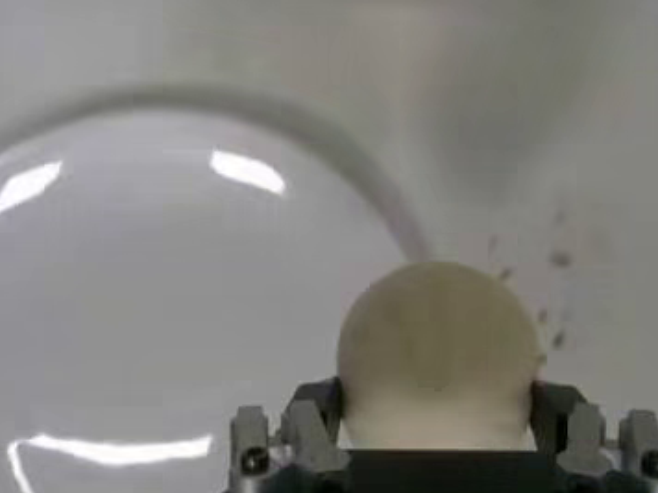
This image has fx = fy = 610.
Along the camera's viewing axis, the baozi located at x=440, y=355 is 21.4cm out.
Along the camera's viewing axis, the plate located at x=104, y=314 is 36.9cm out.
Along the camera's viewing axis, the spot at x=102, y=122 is 35.9cm out.
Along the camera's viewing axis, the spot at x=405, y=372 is 21.3cm out.
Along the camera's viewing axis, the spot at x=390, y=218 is 37.0cm out.
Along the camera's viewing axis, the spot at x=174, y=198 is 37.3cm out.
